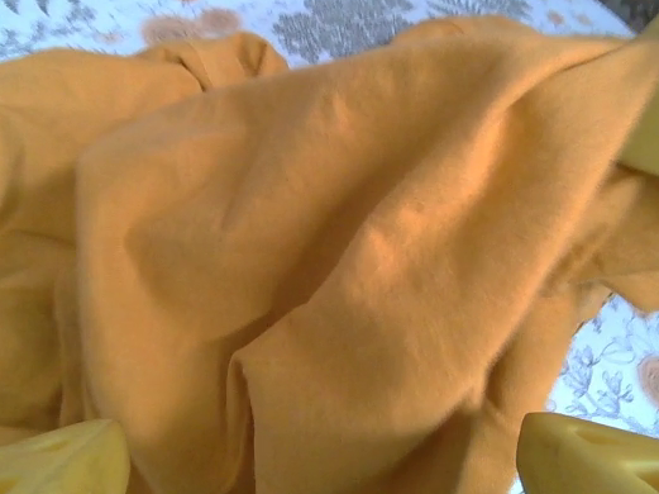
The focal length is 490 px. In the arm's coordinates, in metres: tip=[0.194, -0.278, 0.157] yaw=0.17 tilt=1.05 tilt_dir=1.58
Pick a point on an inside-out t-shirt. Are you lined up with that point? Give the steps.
Inside-out t-shirt: at (309, 257)
Going straight down, the gripper lands at: (303, 455)
Gap right in the picture ≈ -0.001 m
Gap up in the picture ≈ 0.046 m
Picture right, in the arm's axes = (cos(yaw), sin(yaw)) = (cos(0.17), sin(0.17)) = (0.986, 0.169)
Picture up, in the arm's axes = (-sin(yaw), cos(yaw)) = (-0.169, 0.986)
Move = gap right × picture right + gap up × picture up = -0.001 × (0.986, 0.169) + 0.046 × (-0.169, 0.986) = (-0.009, 0.045) m
New position = tip + move = (0.194, -0.278) + (-0.009, 0.045) = (0.185, -0.233) m
Distance to move = √((-0.009)² + 0.045²) = 0.046 m
Lined up (within 0.02 m)? 0.046 ≥ 0.02, so no
